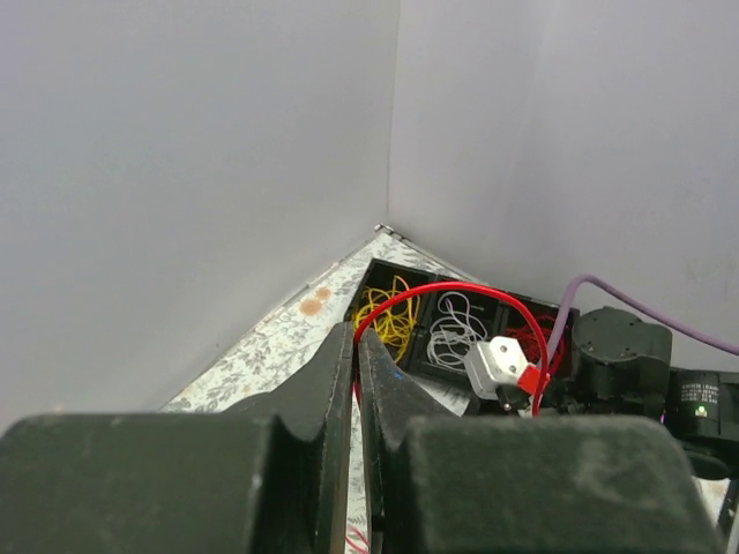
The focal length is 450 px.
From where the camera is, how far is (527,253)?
0.817 meters

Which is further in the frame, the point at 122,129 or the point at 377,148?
the point at 377,148

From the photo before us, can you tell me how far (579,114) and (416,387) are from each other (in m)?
0.660

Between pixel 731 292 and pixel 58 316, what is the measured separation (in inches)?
34.65

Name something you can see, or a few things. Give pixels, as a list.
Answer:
- wire (461, 285)

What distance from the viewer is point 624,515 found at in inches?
1.16

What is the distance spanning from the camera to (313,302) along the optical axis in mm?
859

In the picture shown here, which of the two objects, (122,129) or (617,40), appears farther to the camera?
(617,40)

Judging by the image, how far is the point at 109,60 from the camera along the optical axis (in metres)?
0.439

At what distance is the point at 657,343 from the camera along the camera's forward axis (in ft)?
1.145

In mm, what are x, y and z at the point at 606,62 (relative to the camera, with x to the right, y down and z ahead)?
(313, -278, 569)

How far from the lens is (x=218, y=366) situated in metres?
0.764

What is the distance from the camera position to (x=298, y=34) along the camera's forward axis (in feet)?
1.958

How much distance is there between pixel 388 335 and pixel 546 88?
17.57 inches

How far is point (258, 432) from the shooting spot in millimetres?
39

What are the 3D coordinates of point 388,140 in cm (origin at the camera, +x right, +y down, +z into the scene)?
(5.5, -27.4, 87.9)

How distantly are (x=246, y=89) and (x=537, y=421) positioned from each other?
0.623 meters

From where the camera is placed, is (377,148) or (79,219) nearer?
(79,219)
